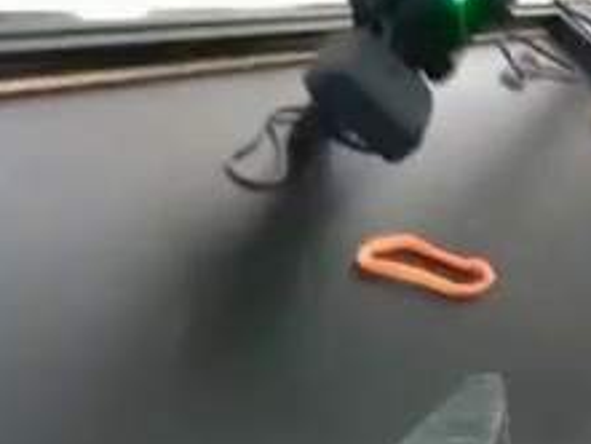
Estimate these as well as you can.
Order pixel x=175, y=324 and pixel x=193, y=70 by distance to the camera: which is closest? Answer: pixel x=175, y=324
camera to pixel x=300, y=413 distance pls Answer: 0.369 m
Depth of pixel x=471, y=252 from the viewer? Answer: 0.489 m
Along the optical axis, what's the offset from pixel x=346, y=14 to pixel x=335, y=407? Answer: -0.234 m
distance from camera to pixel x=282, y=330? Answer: 0.400 m
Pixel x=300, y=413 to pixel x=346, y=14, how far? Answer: 0.330 m
